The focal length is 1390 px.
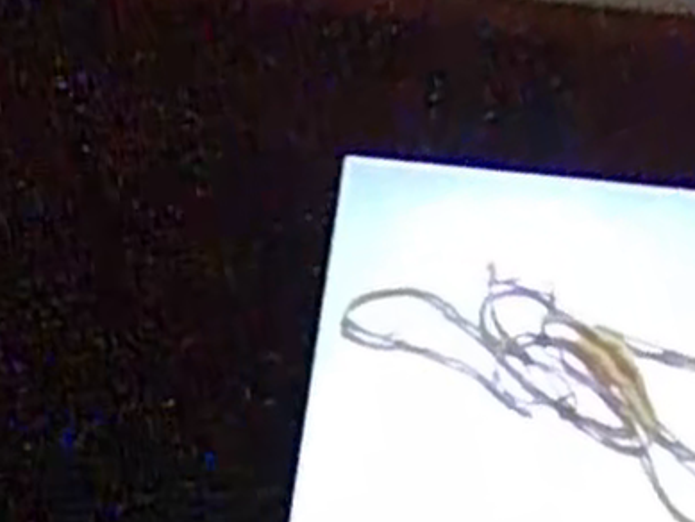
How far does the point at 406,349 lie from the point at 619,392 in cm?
8.1

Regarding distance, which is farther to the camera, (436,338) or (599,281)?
(599,281)

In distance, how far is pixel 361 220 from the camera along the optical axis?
0.669m

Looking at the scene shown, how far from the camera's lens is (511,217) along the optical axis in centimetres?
67.0

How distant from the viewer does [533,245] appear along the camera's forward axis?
2.226 ft

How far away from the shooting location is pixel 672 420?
1.699 ft

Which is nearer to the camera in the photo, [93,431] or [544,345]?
[93,431]

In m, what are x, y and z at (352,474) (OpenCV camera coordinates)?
(0.002, 0.074, 0.483)

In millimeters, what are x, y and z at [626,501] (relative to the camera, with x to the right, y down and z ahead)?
(95, 82, 482)

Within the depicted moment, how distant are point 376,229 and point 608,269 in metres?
0.115

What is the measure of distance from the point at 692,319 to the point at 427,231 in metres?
0.142

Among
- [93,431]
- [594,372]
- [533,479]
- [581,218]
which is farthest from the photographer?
[581,218]

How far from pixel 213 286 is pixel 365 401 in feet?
0.308

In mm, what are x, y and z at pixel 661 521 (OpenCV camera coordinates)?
(106, 88, 477)

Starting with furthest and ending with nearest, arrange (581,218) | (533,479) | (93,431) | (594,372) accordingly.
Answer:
(581,218) > (594,372) > (533,479) > (93,431)

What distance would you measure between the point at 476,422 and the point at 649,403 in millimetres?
67

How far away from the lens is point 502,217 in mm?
669

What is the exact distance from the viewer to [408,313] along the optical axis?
1.826ft

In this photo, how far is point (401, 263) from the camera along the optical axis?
2.229 ft

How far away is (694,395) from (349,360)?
12.9 cm

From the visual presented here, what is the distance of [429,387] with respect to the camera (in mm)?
525

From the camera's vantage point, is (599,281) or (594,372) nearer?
(594,372)

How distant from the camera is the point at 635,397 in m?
0.527
